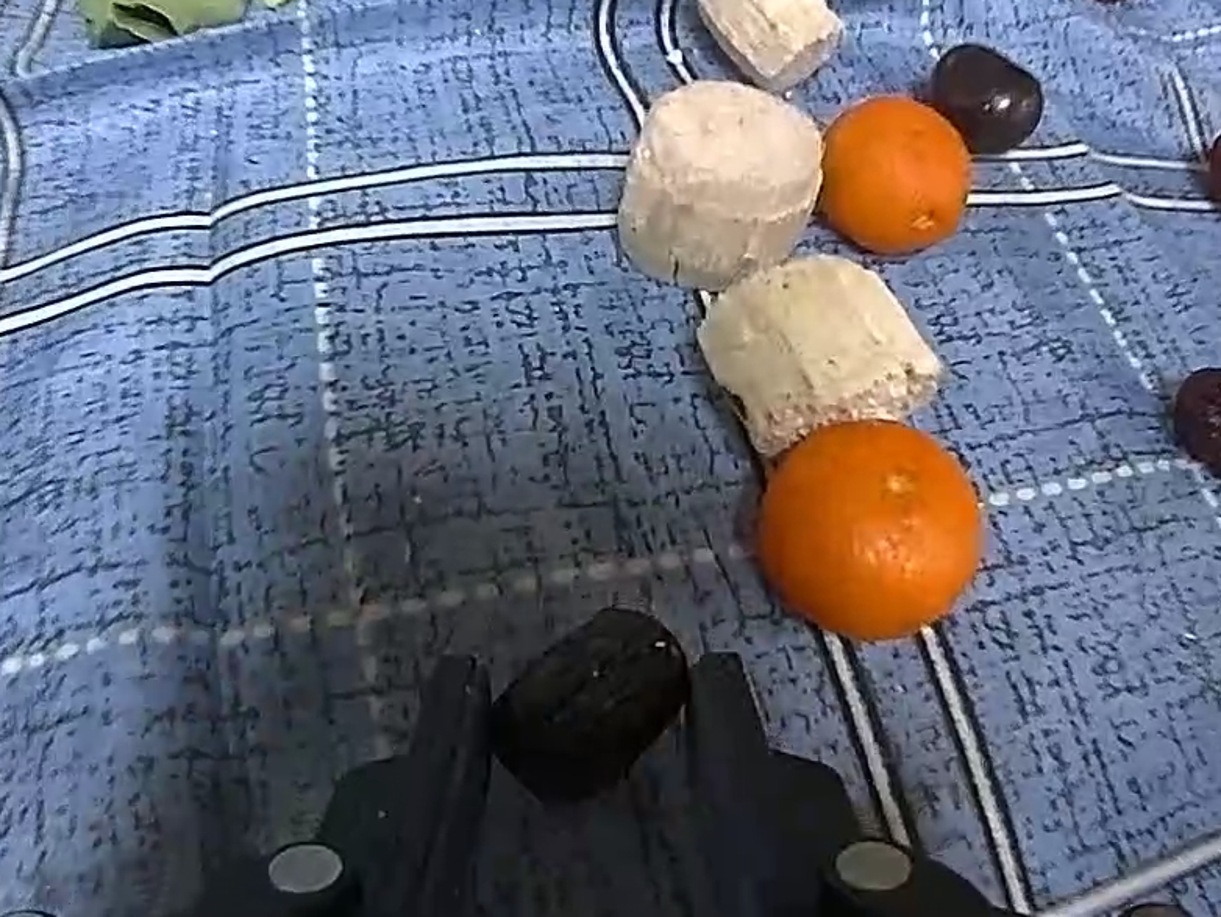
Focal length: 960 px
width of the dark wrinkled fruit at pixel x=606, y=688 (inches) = 0.7
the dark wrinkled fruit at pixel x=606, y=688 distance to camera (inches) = 4.6
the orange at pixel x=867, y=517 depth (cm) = 12.7
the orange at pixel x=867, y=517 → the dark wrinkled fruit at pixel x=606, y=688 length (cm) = 4.2
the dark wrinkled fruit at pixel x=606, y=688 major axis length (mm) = 27
